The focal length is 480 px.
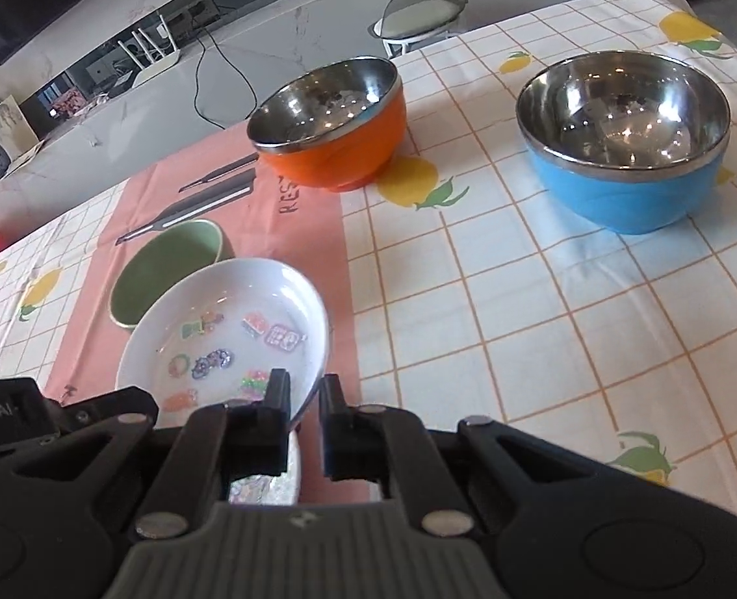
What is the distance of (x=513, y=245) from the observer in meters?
0.279

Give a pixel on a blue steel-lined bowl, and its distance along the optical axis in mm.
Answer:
[626, 143], 245 mm

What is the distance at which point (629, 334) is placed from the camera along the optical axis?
0.217 meters

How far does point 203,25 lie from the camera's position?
1.431 m

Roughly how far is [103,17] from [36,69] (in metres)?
0.382

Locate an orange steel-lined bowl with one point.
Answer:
(334, 130)

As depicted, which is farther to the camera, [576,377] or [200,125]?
[200,125]

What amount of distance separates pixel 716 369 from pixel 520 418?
10.1 cm

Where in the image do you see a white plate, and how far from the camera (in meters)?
[230, 332], 0.192 meters

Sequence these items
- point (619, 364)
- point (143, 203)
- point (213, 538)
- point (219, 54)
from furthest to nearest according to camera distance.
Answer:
point (219, 54) → point (143, 203) → point (619, 364) → point (213, 538)

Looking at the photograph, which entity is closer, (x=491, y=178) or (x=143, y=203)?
(x=491, y=178)

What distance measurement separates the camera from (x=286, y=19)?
1279mm

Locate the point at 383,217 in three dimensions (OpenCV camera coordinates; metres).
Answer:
(0.011, -0.057, 0.337)

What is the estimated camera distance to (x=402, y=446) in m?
0.082

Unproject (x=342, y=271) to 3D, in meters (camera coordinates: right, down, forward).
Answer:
(-0.017, -0.018, 0.318)

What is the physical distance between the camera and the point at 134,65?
1.474 metres

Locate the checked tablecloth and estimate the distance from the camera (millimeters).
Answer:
(542, 325), 240 millimeters

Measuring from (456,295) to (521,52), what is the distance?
11.72 inches

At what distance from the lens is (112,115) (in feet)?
4.675

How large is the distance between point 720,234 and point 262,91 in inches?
57.98

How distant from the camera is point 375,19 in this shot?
4.276 feet

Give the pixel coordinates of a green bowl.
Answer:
(165,273)
